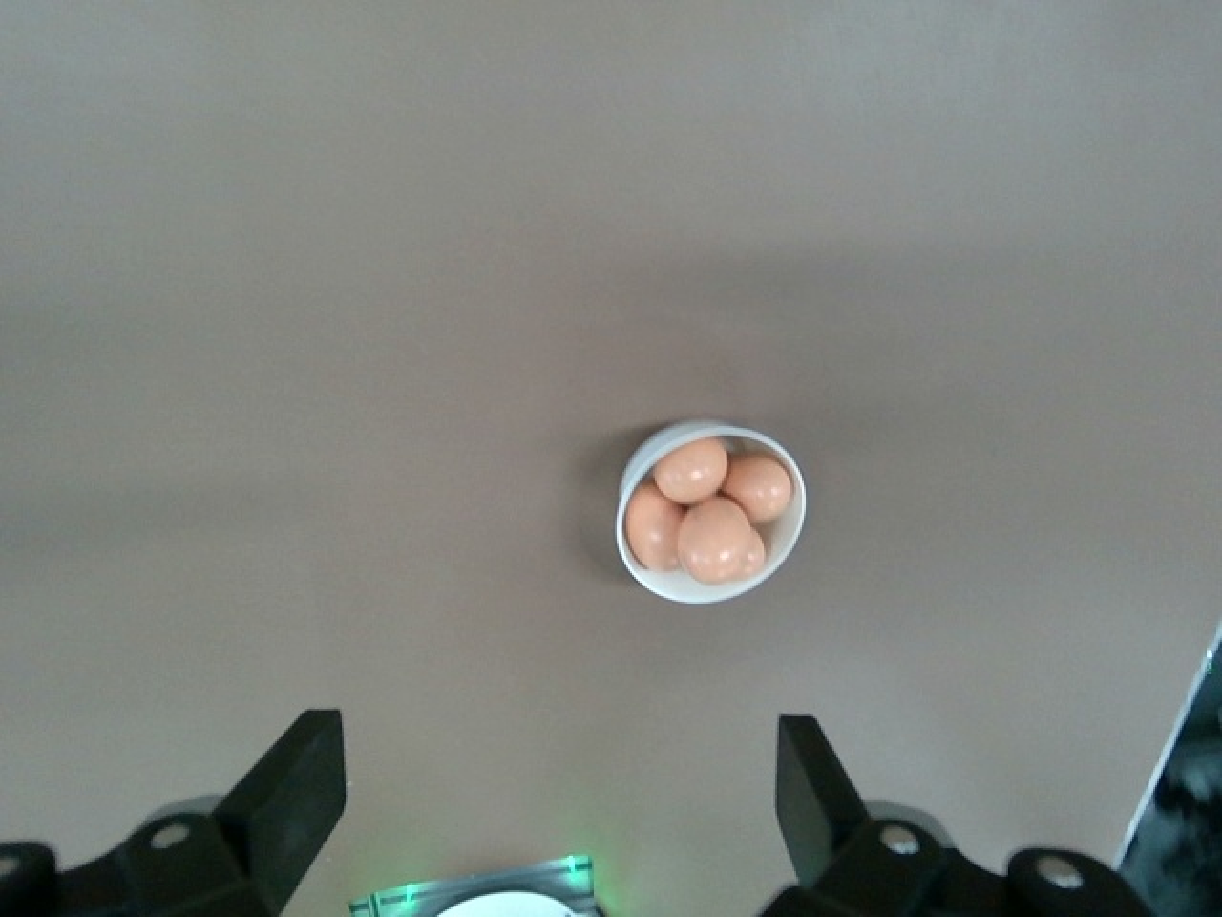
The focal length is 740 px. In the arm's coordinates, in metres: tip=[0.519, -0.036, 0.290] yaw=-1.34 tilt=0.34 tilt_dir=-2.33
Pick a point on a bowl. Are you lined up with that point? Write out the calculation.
Bowl: pixel (673, 583)
Going straight down, the gripper lands at: (494, 372)
Offset right in the picture ≈ 0.098 m
Offset up in the picture ≈ -0.132 m
Picture right, in the arm's axes = (cos(yaw), sin(yaw)) = (cos(-1.34), sin(-1.34)) = (0.229, -0.973)
Picture up, in the arm's axes = (-sin(yaw), cos(yaw)) = (0.973, 0.229)
Move = offset right × picture right + offset up × picture up = 0.098 × (0.229, -0.973) + (-0.132) × (0.973, 0.229) = (-0.106, -0.126) m
Goal = tip + move = (0.519, -0.036) + (-0.106, -0.126) = (0.413, -0.162) m
Length of the move = √((-0.106)² + (-0.126)²) = 0.165 m
Lined up (within 0.02 m)? 0.165 ≥ 0.02, so no
